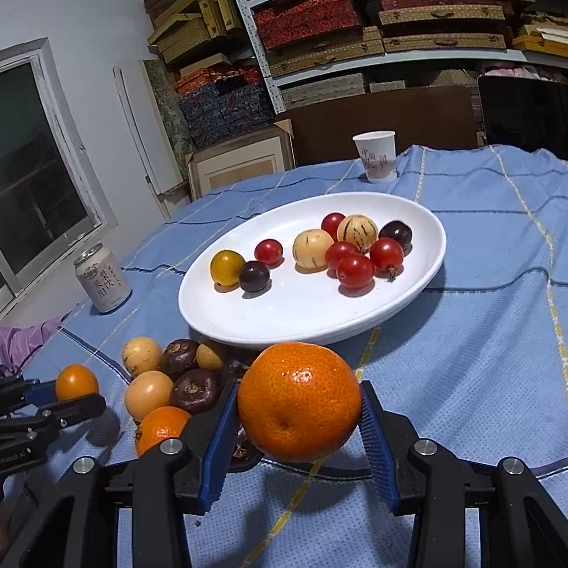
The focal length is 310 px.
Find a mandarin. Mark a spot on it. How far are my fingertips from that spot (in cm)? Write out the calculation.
Where the fingertips would meet: at (302, 395), depth ~ 12.9 cm
Mandarin: at (299, 399), depth ~ 10.0 cm
Forward = object depth - fingertip depth = 10.0 - 12.9 = -2.9 cm
Right of the fingertips ~ -0.1 cm
Down from the fingertips ~ -0.7 cm
Total distance = sqrt(forward**2 + right**2 + down**2) = sqrt((-2.9)**2 + (-0.1)**2 + (-0.7)**2) = 3.0 cm
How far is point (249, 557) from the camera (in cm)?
11.8
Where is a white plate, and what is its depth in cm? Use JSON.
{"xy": [304, 307], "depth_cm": 25.8}
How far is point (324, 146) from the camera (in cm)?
126.0
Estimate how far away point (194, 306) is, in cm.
27.0
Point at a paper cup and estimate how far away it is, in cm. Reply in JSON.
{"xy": [374, 145], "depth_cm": 43.7}
